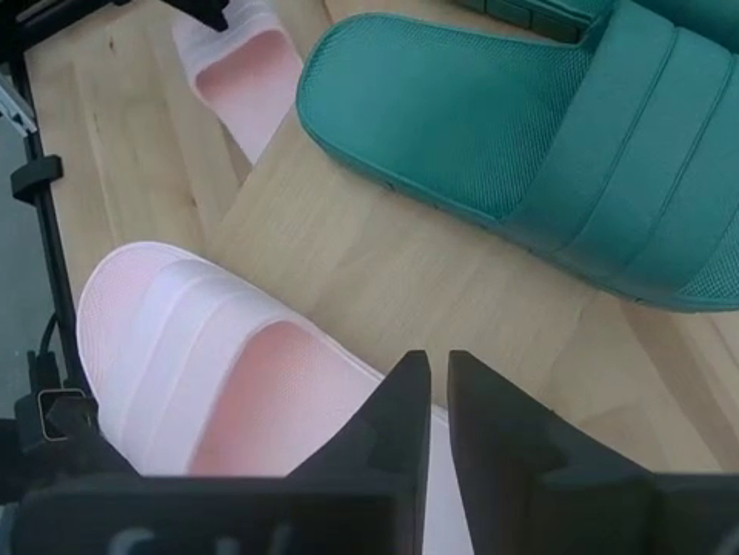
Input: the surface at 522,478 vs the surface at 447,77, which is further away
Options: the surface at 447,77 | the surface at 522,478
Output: the surface at 447,77
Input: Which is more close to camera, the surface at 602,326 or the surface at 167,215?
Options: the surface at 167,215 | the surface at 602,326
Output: the surface at 602,326
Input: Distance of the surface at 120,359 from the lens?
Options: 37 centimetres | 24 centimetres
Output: 24 centimetres
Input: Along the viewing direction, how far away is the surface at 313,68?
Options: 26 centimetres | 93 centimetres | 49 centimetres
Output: 26 centimetres
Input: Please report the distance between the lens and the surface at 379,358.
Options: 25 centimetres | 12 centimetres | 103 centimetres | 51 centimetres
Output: 25 centimetres
